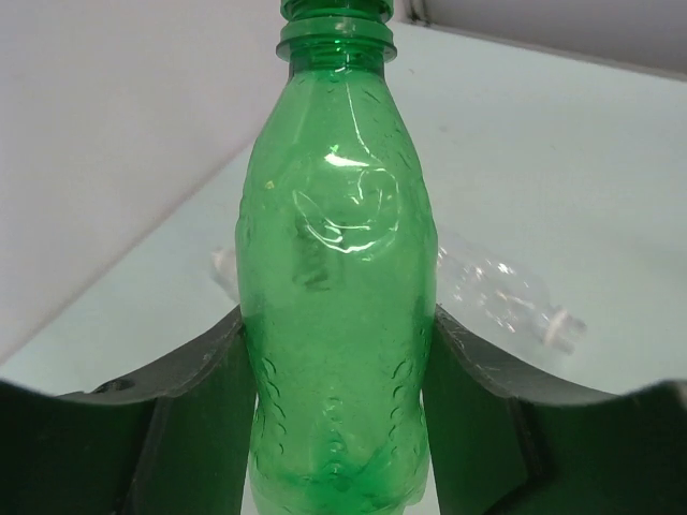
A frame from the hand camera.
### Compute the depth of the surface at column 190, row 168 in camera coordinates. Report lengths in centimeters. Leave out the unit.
57.9

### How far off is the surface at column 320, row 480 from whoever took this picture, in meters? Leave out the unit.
0.112

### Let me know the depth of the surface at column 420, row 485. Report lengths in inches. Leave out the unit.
5.0

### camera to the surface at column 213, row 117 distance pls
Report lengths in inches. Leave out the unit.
22.2

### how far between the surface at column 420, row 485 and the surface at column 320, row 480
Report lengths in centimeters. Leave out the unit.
3.4

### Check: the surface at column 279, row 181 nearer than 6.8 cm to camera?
No.

